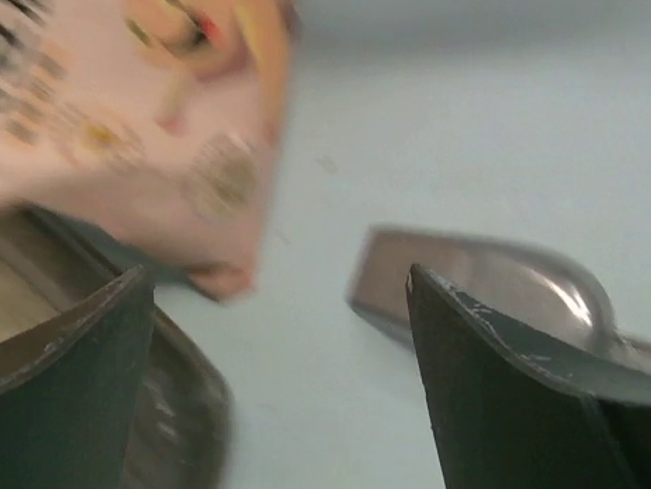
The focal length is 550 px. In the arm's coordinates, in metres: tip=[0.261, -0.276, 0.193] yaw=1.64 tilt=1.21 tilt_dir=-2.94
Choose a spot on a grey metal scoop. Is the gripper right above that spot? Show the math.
Grey metal scoop: pixel (531, 284)
Going straight down, the gripper lands at: (384, 322)
Error right in the image ≈ 0.078 m
Error up in the image ≈ 0.014 m
Image right, in the arm's axes = (cos(yaw), sin(yaw)) = (cos(1.64), sin(1.64)) = (-0.069, 0.998)
Image up, in the arm's axes = (-sin(yaw), cos(yaw)) = (-0.998, -0.069)
Move = error right × image right + error up × image up = 0.078 × (-0.069, 0.998) + 0.014 × (-0.998, -0.069) = (-0.019, 0.077) m
New position = tip + move = (0.261, -0.276) + (-0.019, 0.077) = (0.242, -0.199) m
Length of the move = √((-0.019)² + 0.077²) = 0.079 m
Lined up (within 0.02 m)? 0.079 ≥ 0.02, so no
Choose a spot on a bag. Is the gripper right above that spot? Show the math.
Bag: pixel (60, 42)
Going straight down, the gripper lands at: (384, 322)
Error right in the image ≈ -0.118 m
Error up in the image ≈ 0.117 m
Image right, in the arm's axes = (cos(yaw), sin(yaw)) = (cos(1.64), sin(1.64)) = (-0.069, 0.998)
Image up, in the arm's axes = (-sin(yaw), cos(yaw)) = (-0.998, -0.069)
Move = error right × image right + error up × image up = -0.118 × (-0.069, 0.998) + 0.117 × (-0.998, -0.069) = (-0.109, -0.126) m
New position = tip + move = (0.261, -0.276) + (-0.109, -0.126) = (0.152, -0.402) m
Length of the move = √((-0.109)² + (-0.126)²) = 0.167 m
Lined up (within 0.02 m)? 0.167 ≥ 0.02, so no
